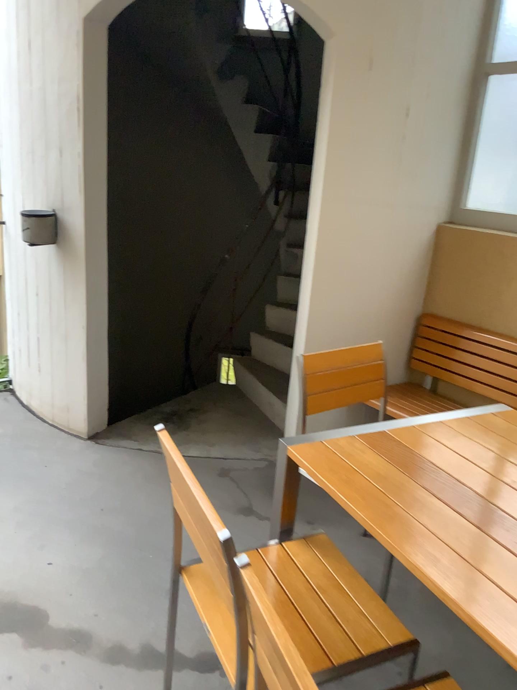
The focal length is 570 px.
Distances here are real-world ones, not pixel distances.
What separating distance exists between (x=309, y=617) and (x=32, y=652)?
924 millimetres

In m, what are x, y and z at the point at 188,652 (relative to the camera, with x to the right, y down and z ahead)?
(-0.21, 0.97, 1.77)

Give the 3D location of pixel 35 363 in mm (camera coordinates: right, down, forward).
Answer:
(-1253, 149, 3225)

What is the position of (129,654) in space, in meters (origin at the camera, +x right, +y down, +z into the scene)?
(-0.39, 0.97, 1.74)

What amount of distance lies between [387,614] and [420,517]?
0.86ft

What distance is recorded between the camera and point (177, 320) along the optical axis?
392cm

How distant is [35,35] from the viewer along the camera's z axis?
2617 mm

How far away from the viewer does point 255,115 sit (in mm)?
4117

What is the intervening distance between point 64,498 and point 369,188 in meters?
1.96

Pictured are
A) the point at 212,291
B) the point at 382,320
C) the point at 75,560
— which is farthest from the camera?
the point at 212,291

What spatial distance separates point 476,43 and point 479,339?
147cm

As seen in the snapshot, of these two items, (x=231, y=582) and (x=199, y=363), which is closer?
(x=231, y=582)

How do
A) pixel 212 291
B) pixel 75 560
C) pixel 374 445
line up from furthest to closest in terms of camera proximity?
pixel 212 291 → pixel 75 560 → pixel 374 445

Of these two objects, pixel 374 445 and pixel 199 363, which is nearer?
pixel 374 445

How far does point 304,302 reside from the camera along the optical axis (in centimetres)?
274

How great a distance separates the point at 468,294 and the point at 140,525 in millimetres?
1903

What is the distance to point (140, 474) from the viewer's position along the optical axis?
107 inches

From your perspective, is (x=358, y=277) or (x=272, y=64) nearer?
(x=358, y=277)

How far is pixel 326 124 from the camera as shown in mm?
2525

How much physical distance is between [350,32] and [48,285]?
1897 millimetres

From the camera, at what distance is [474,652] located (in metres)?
1.78

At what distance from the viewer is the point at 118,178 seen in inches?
184

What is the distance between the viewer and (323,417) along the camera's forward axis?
2287 mm
